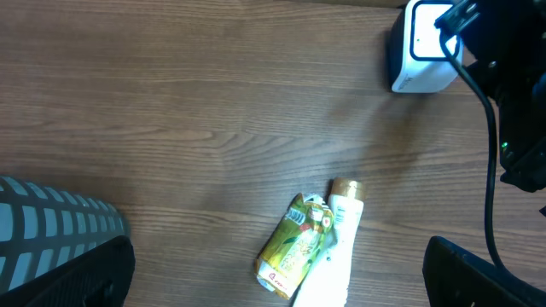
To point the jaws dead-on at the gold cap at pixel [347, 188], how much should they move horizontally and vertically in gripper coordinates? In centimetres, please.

The gripper should go 9.9cm right and 13.5cm down.

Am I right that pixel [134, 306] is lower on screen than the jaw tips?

Yes.

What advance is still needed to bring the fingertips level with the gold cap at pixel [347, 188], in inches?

Looks like 9.8in.

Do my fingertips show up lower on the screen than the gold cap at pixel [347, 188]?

Yes.

